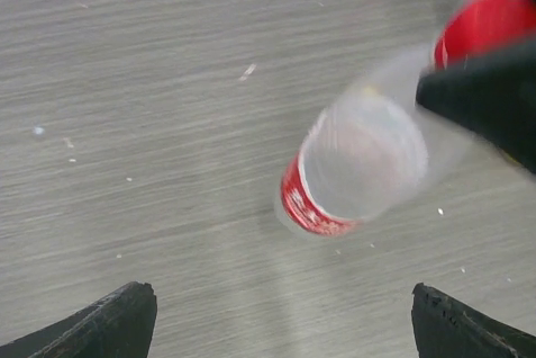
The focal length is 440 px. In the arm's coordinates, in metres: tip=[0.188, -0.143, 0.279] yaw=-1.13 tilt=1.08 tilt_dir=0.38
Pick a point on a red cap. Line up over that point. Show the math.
Red cap: pixel (490, 21)
Going straight down, the gripper lands at: (254, 318)
Offset right in the picture ~ 0.059 m
Offset up in the picture ~ 0.080 m
Picture right, in the arm's axes = (cos(yaw), sin(yaw)) = (cos(-1.13), sin(-1.13)) = (0.427, -0.904)
Picture up, in the arm's axes = (-sin(yaw), cos(yaw)) = (0.904, 0.427)
Move = offset right * picture right + offset up * picture up = 0.059 * (0.427, -0.904) + 0.080 * (0.904, 0.427) = (0.098, -0.019) m
Target = tip + move = (0.188, -0.143) + (0.098, -0.019) = (0.286, -0.162) m
Distance to move = sqrt(0.098**2 + (-0.019)**2) = 0.100 m
Already lined up (within 0.02 m)? 0.100 >= 0.02, so no
